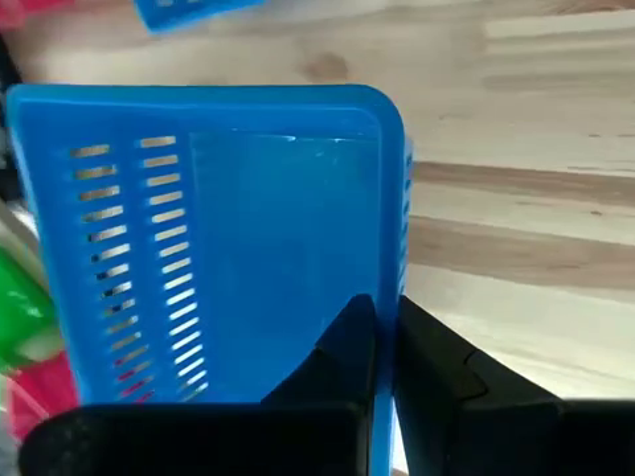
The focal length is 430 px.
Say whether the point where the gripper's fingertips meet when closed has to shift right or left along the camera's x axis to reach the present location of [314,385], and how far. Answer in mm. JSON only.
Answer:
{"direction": "left", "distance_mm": 18}

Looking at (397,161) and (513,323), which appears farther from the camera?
(513,323)

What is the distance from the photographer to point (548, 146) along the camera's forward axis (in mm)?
252

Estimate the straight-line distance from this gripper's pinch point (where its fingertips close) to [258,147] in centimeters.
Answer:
8.4

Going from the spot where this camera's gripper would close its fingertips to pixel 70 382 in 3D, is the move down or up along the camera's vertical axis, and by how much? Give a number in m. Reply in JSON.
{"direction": "down", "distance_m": 0.089}

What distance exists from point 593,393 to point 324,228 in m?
0.290

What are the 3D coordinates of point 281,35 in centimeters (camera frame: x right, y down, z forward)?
(-2.6, -14.7, 31.2)

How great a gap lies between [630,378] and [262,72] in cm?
35.8

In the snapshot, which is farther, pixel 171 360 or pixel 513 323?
pixel 513 323

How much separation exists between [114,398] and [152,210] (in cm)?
6.9

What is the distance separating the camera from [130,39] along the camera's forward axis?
0.393 meters

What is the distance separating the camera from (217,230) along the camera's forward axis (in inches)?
6.90

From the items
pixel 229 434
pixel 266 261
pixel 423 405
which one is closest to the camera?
pixel 229 434

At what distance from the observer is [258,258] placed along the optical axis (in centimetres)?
17.2

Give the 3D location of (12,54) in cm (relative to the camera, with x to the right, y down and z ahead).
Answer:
(-33.8, -20.4, 49.8)

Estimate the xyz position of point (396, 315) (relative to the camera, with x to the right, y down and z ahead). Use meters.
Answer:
(0.017, 0.016, 0.089)

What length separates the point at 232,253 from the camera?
17.6cm

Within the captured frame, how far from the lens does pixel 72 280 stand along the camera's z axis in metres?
0.141

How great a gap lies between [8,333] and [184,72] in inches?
9.95

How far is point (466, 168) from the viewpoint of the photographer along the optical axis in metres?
0.286

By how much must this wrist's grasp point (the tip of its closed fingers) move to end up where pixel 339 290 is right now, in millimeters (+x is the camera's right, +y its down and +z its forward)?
(-10, 0, 54)

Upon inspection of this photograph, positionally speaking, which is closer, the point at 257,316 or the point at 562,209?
the point at 257,316

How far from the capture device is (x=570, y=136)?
0.243 meters

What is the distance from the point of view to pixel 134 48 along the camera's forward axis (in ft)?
1.299

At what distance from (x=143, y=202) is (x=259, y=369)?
0.273ft

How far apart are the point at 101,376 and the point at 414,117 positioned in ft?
0.770

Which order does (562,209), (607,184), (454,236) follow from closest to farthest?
(607,184) < (562,209) < (454,236)
